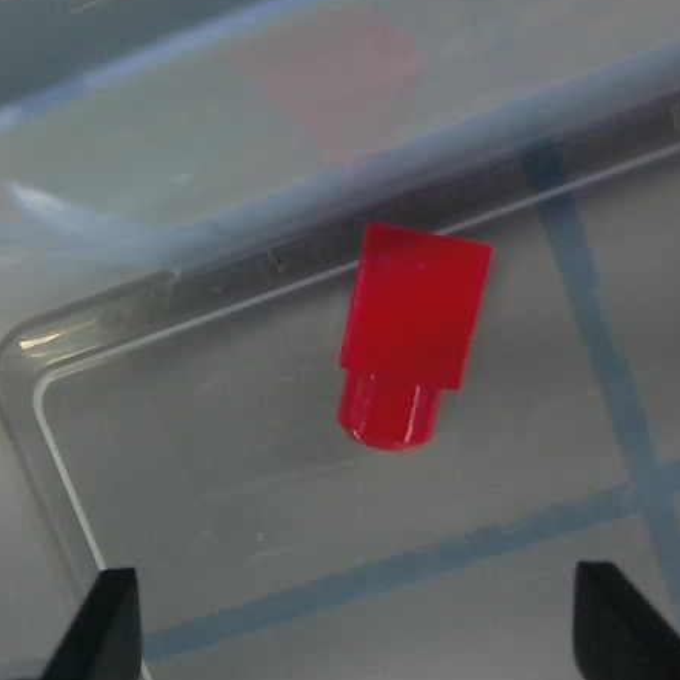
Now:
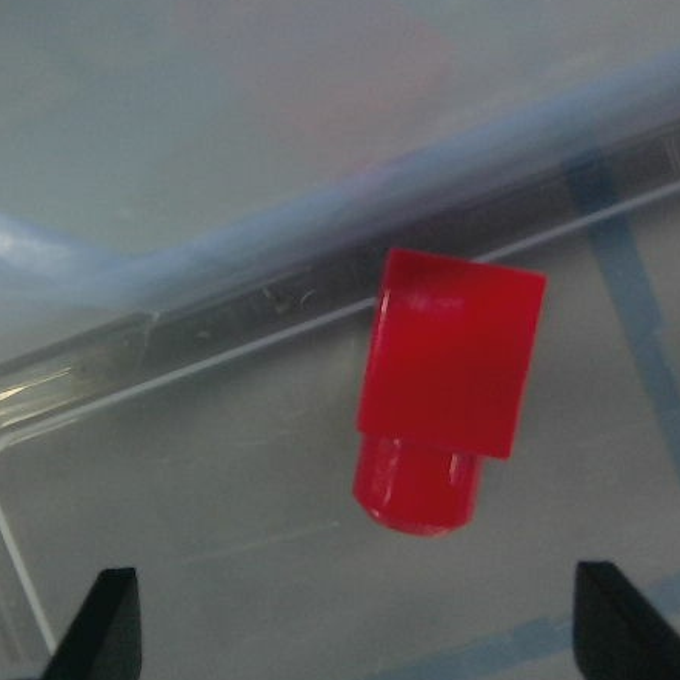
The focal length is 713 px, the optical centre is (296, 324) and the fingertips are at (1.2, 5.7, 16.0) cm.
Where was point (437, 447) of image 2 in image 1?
[404, 381]
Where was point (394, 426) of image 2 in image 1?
[370, 365]
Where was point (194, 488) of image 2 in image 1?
[208, 416]
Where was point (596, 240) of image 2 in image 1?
[545, 214]
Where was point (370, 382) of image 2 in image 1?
[350, 330]
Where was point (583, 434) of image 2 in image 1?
[530, 373]
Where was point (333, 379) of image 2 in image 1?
[324, 327]
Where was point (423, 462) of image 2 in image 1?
[393, 392]
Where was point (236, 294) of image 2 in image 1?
[244, 256]
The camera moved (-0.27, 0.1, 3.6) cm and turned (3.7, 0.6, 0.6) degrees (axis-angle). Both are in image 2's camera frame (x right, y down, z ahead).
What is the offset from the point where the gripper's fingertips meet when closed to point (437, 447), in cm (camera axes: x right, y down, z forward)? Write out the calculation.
Same point in image 1: (404, 381)
Lens distortion: small
With the camera's turn undone = (404, 381) rotated by (-3.7, -0.6, -0.6) degrees = (398, 426)
Parallax in x = 398 − 437 = -39 px
Pixels from centre = 398 − 296 = 102 px
Depth = (focal length × move right − pixels from centre × move ahead) ÷ parallax = (713 × (-0.27) − 102 × 3.6) ÷ (-39) = (-192.51 − 367.2) ÷ (-39) = -559.71 ÷ (-39) = 14.4 cm
Right of the camera = (x − centre x) × depth ÷ focal length = (437 − 296) × 14.4 ÷ 713 = 2.8 cm
Down from the camera = (y − centre y) × depth ÷ focal length = (447 − 324) × 14.4 ÷ 713 = 2.5 cm
Offset = (right, down, depth) − fingertips = (2.8, 2.5, 14.4) − (1.2, 5.7, 16.0) = (1.6, -3.2, -1.6) cm
Between the fingers? no
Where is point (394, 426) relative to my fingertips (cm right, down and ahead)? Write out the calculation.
Same point in image 1: (370, 365)
Lens distortion: small
With the camera's turn undone = (370, 365) rotated by (-3.7, -0.6, -0.6) degrees = (364, 411)
Parallax in x = 364 − 394 = -30 px
Pixels from centre = 364 − 296 = 68 px
Depth = (focal length × move right − pixels from centre × move ahead) ÷ parallax = (713 × (-0.27) − 68 × 3.6) ÷ (-30) = (-192.51 − 244.8) ÷ (-30) = -437.31 ÷ (-30) = 14.6 cm
Right of the camera = (x − centre x) × depth ÷ focal length = (394 − 296) × 14.6 ÷ 713 = 2.0 cm
Down from the camera = (y − centre y) × depth ÷ focal length = (426 − 324) × 14.6 ÷ 713 = 2.1 cm
Offset = (right, down, depth) − fingertips = (2.0, 2.1, 14.6) − (1.2, 5.7, 16.0) = (0.8, -3.6, -1.4) cm
Between the fingers? no
